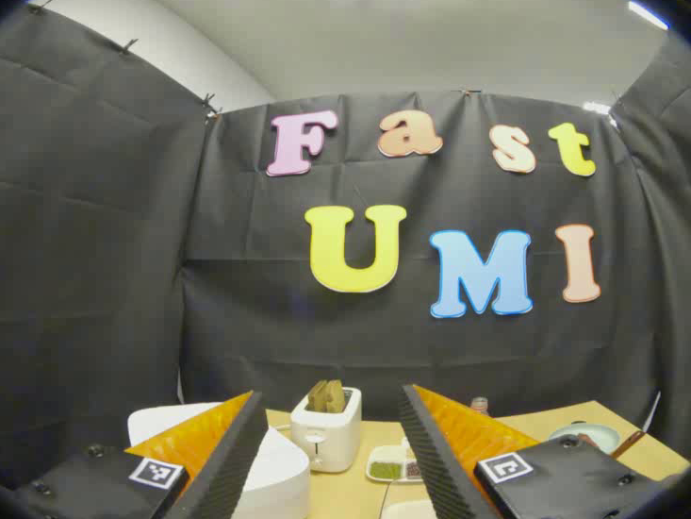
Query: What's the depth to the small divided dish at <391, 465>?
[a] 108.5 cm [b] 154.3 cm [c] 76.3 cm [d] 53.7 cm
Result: [d]
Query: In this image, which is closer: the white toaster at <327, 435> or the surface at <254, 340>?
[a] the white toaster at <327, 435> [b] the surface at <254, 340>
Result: [a]
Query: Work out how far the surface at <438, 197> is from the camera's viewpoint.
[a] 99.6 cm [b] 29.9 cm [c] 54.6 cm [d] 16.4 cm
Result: [a]
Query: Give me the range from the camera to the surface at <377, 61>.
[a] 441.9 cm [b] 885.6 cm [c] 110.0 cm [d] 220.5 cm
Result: [d]
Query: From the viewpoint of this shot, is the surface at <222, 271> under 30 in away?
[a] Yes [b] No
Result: [b]
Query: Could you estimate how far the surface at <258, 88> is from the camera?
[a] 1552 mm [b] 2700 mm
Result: [b]
